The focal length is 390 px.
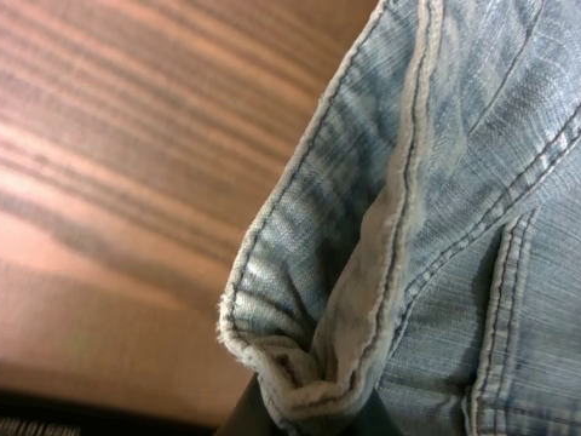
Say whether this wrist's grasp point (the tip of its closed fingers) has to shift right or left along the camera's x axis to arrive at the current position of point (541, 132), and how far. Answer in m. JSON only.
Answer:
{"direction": "right", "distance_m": 0.108}

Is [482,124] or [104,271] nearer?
[482,124]

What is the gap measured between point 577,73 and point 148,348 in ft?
0.818

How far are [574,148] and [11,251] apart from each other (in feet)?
0.865

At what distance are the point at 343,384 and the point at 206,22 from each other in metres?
0.136

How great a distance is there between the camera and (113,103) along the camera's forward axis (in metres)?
0.159

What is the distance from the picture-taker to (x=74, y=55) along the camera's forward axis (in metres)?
0.150

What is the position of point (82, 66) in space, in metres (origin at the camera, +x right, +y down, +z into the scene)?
(-0.078, -0.057, 0.152)

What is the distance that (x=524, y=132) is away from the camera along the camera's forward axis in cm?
16.9

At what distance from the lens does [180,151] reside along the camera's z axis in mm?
170

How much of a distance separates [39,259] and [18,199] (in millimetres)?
30

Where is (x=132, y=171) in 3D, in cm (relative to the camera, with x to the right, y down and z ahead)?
(-6.7, -2.0, 17.2)

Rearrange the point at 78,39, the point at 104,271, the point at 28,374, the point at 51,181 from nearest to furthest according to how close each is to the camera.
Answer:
the point at 78,39
the point at 51,181
the point at 104,271
the point at 28,374

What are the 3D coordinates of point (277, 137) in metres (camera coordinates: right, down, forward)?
(-0.005, -0.035, 0.170)

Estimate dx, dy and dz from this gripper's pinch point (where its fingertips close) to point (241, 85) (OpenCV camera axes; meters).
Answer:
(-0.024, -0.087, 0.065)

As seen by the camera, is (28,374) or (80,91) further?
(28,374)

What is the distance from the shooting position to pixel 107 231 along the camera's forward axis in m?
0.184

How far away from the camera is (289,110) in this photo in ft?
0.544

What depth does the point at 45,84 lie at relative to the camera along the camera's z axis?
154 mm

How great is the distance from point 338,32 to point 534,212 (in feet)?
0.430

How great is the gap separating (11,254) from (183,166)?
89 mm

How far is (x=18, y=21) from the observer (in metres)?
0.144

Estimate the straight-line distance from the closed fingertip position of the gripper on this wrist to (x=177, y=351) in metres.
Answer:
0.147

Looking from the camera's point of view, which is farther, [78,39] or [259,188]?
[259,188]

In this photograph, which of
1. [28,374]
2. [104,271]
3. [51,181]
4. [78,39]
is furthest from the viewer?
[28,374]

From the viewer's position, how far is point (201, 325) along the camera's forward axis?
8.40 inches

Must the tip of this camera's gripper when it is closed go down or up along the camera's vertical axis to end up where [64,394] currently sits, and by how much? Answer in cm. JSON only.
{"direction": "down", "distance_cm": 6.5}
